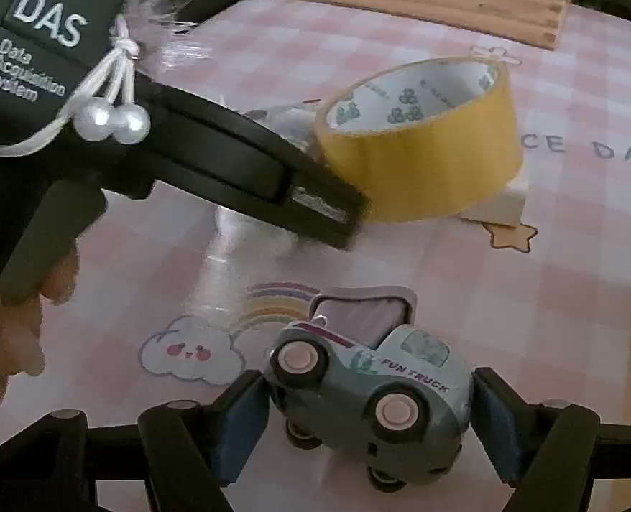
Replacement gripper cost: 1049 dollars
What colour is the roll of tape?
The roll of tape is yellow.
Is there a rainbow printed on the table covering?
Yes, a rainbow is printed on the table covering.
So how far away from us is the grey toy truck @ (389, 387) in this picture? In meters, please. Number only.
0.116
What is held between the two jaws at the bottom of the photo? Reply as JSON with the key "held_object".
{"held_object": "toy truck"}
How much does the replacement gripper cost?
1049 dollars
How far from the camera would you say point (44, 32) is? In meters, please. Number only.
0.080
